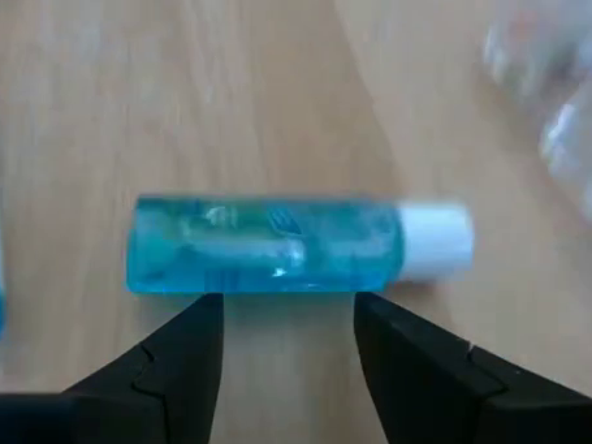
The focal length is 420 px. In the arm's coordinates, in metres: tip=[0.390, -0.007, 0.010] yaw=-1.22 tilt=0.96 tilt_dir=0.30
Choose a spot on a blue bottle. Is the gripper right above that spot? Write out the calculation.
Blue bottle: at (266, 245)
Going straight down, the gripper lands at: (288, 307)
Gap right in the image: about -0.007 m
Gap up in the image: about 0.011 m
Image right, in the arm's axes = (cos(yaw), sin(yaw)) = (cos(-1.22), sin(-1.22)) = (0.344, -0.939)
Image up, in the arm's axes = (-sin(yaw), cos(yaw)) = (0.939, 0.344)
Move = gap right * image right + gap up * image up = -0.007 * (0.344, -0.939) + 0.011 * (0.939, 0.344) = (0.008, 0.010) m
Goal = tip + move = (0.390, -0.007) + (0.008, 0.010) = (0.398, 0.003) m
Length of the move = sqrt(0.008^2 + 0.010^2) = 0.013 m
Lined up (within 0.02 m)? 0.013 < 0.02, so yes
